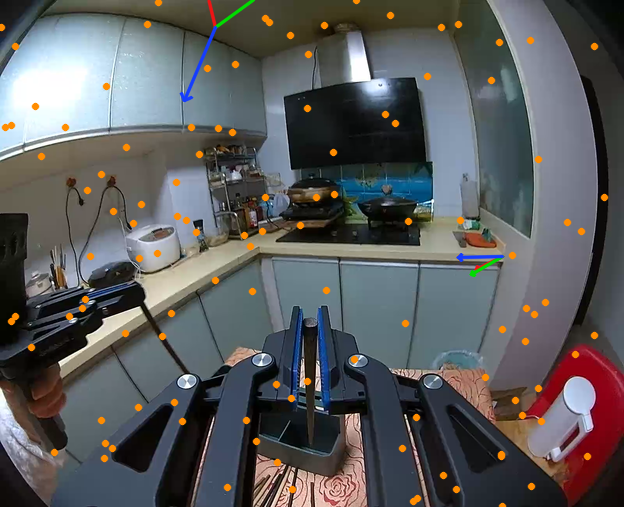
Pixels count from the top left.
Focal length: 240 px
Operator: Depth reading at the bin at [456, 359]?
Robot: 939 mm
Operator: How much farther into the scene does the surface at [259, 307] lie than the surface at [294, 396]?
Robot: 1228 mm
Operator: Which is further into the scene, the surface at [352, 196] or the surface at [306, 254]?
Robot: the surface at [352, 196]
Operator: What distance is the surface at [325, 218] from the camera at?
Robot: 1211 mm
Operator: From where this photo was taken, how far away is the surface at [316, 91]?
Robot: 1236 mm
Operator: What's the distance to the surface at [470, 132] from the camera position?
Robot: 1060 mm
